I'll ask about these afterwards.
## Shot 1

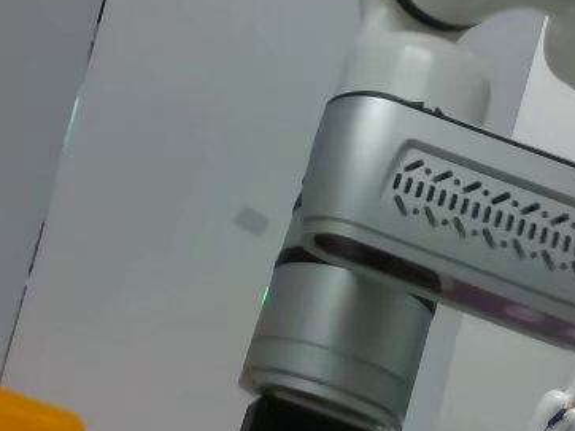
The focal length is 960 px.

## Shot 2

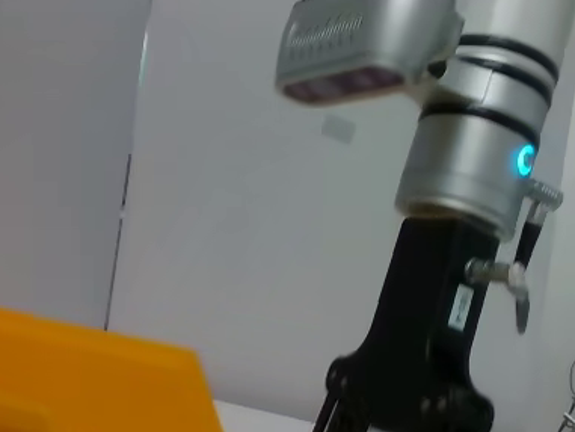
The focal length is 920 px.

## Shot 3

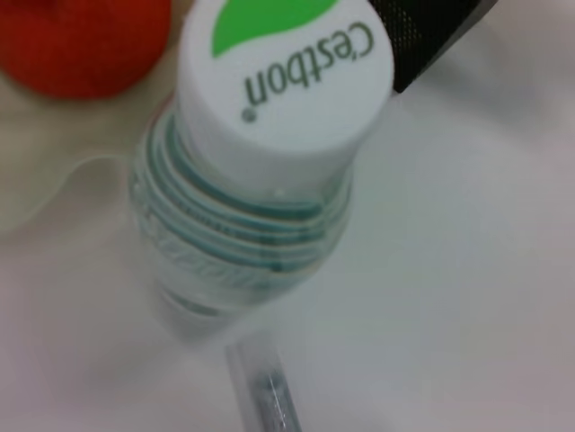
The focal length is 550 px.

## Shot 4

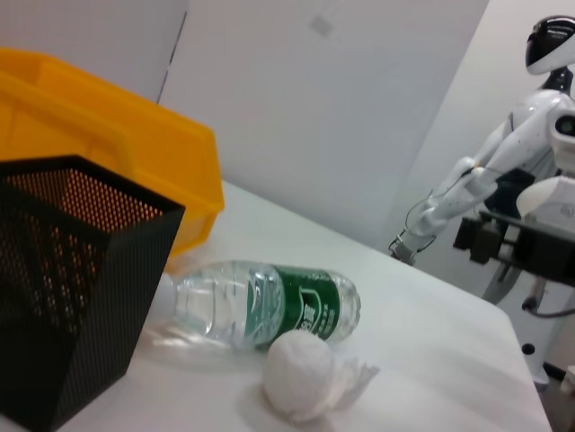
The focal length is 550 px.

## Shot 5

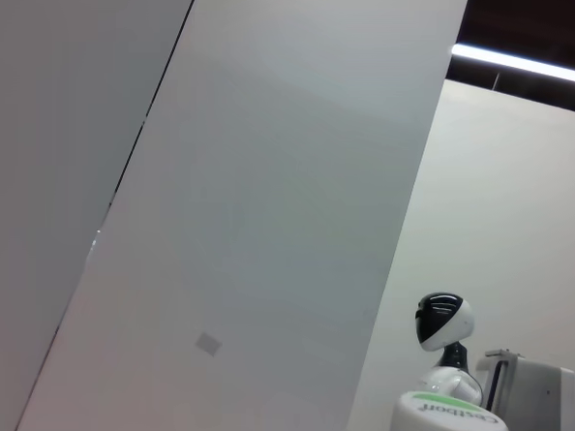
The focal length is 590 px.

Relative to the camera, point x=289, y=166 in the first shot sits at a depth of 90.3 cm.
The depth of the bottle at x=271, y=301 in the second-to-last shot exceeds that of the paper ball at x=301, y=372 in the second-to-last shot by 5.4 cm.
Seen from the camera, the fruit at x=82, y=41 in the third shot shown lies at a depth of 21.6 cm.
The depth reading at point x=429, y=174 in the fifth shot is 291.5 cm.
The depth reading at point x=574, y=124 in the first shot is 274.7 cm.
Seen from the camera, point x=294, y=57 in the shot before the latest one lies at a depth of 82.1 cm.
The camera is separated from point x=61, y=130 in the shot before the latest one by 37.2 cm.
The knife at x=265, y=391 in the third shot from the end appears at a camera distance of 24.3 cm.
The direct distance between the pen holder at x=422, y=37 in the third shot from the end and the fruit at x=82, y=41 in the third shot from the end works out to 14.6 cm.
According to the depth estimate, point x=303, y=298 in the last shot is 80.9 cm from the camera.
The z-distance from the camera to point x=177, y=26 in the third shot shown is 26.1 cm.
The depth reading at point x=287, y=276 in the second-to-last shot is 40.2 cm.
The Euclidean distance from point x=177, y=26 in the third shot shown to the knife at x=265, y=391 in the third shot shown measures 17.4 cm.
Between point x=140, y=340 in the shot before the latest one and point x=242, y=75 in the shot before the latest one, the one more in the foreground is point x=140, y=340 in the shot before the latest one.
